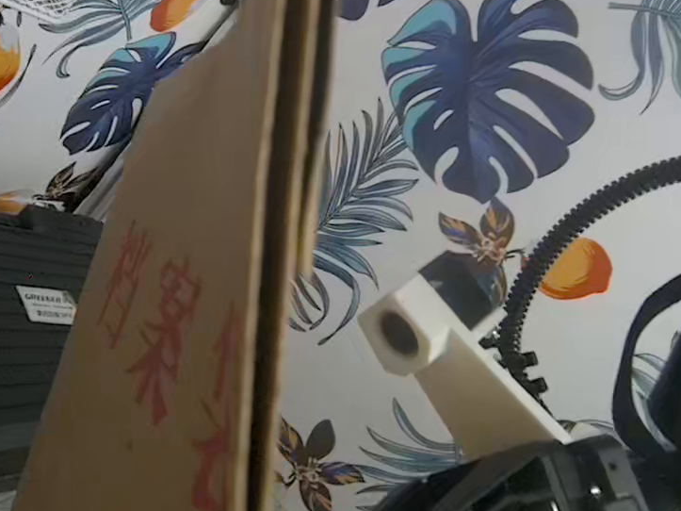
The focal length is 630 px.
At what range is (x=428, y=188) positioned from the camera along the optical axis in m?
0.817

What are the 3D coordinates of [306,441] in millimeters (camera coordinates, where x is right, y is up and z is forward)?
(-54, -232, 877)

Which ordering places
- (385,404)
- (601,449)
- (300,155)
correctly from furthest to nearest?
(385,404) → (601,449) → (300,155)

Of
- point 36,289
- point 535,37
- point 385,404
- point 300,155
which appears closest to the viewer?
point 300,155

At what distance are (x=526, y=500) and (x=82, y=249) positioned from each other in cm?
57.4

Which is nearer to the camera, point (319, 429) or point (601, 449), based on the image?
point (601, 449)

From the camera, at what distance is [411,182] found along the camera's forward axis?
822mm

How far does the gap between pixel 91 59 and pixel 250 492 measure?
2.288 ft

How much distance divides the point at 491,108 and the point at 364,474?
0.463m

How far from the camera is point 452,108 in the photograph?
805mm

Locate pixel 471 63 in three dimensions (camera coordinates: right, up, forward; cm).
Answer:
(15.3, 22.3, 79.7)

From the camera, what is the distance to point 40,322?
0.540 meters

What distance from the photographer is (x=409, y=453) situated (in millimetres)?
842

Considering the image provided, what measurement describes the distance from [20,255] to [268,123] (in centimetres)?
58.0

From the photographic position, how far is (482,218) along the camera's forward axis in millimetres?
803

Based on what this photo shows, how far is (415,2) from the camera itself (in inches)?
31.86

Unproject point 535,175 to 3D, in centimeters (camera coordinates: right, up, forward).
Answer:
(22.0, 9.1, 78.5)

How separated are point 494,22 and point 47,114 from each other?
0.547 meters

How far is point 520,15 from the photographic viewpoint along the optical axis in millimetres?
781

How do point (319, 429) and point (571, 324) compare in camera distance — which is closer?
point (571, 324)

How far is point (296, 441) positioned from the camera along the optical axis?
0.881 meters

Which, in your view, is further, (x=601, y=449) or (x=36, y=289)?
(x=36, y=289)
